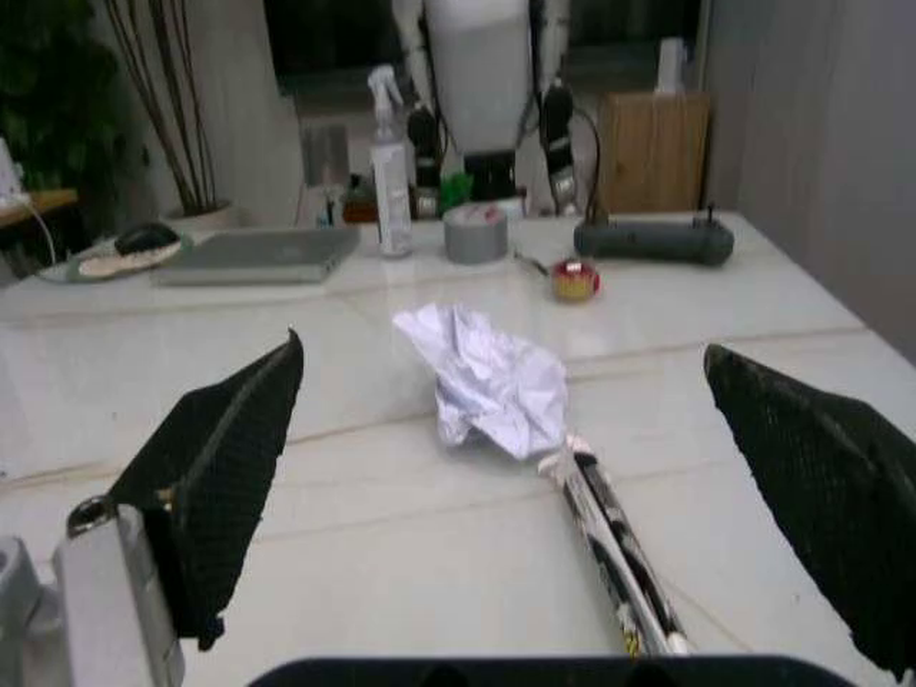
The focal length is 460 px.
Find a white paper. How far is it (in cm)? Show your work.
Pixel: (501, 385)
Edge pixels: (436, 397), (548, 352)
Size in the image = √((548 − 436)² + (397 − 352)²) = 121 px
Actual size ≈ 11.4 cm
Depth = focal length × actual size / size in the image = 460 × 11.4 / 121 = 43.3 cm
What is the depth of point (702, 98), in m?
1.99
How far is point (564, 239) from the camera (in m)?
0.80
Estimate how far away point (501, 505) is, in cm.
35.5
